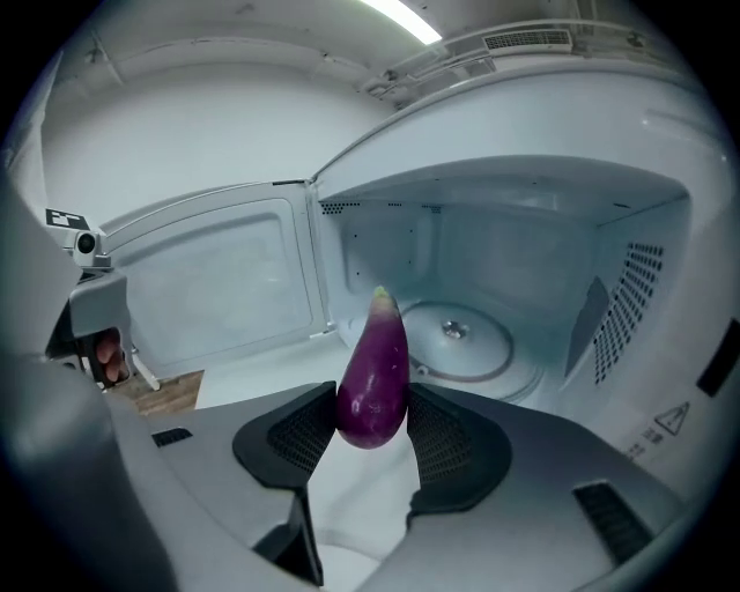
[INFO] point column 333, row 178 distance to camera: 15 centimeters
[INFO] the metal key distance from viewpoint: Not in view
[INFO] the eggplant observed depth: 10 centimeters
